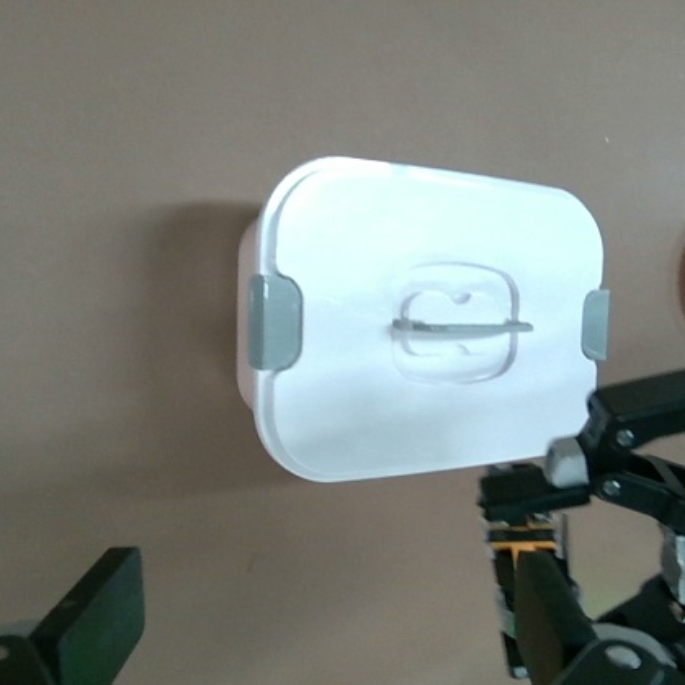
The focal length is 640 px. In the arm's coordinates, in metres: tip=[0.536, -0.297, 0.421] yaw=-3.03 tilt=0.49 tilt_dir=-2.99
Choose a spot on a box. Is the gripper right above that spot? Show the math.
Box: at (420, 339)
Spot straight below the gripper: (124, 391)
Error right in the picture ≈ 0.203 m
Error up in the picture ≈ 0.043 m
Picture right, in the arm's axes = (cos(yaw), sin(yaw)) = (cos(-3.03), sin(-3.03)) = (-0.994, -0.111)
Picture up, in the arm's axes = (-sin(yaw), cos(yaw)) = (0.111, -0.994)
Move = error right · picture right + error up · picture up = 0.203 · (-0.994, -0.111) + 0.043 · (0.111, -0.994) = (-0.197, -0.065) m
New position = tip + move = (0.536, -0.297) + (-0.197, -0.065) = (0.339, -0.362) m
Distance to move = √((-0.197)² + (-0.065)²) = 0.207 m
Lined up (within 0.02 m)? 0.207 ≥ 0.02, so no
